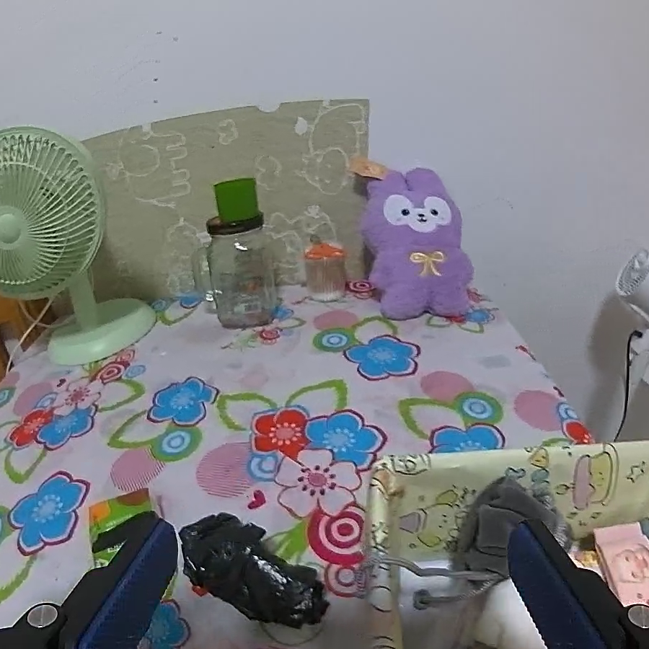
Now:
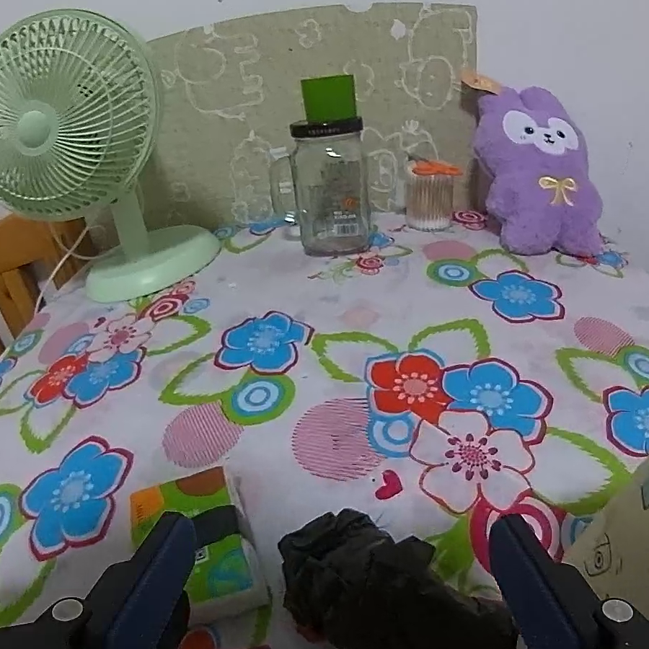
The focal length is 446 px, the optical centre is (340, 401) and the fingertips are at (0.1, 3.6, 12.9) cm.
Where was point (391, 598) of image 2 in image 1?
[239, 564]
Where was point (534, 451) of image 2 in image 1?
[363, 475]
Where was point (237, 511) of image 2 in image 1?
[157, 515]
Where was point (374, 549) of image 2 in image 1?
[232, 533]
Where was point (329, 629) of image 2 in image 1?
[206, 584]
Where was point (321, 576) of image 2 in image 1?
[201, 549]
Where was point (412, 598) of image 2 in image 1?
[251, 563]
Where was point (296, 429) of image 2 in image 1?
[200, 464]
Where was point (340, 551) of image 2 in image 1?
[214, 536]
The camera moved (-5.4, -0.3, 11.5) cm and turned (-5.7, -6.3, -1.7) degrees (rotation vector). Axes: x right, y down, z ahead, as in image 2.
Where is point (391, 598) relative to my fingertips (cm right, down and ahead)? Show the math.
Same point in image 1: (239, 564)
Lens distortion: too large to triangulate
Depth by eye ≈ 14.7 cm
Right of the camera ≈ 1.8 cm
Down from the camera ≈ 7.0 cm
Offset = (right, down, depth) − fingertips = (1.8, 7.0, 14.7) − (0.1, 3.6, 12.9) = (1.7, 3.4, 1.8) cm
Would the fingertips close on that exact spot? no
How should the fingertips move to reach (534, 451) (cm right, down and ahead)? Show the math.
Same point in image 1: (363, 475)
Lens distortion: too large to triangulate
Depth by eye ≈ 23.2 cm
Right of the camera ≈ 10.9 cm
Down from the camera ≈ 2.8 cm
Offset = (right, down, depth) − fingertips = (10.9, 2.8, 23.2) − (0.1, 3.6, 12.9) = (10.8, -0.8, 10.3) cm
Would the fingertips close on that exact spot? no
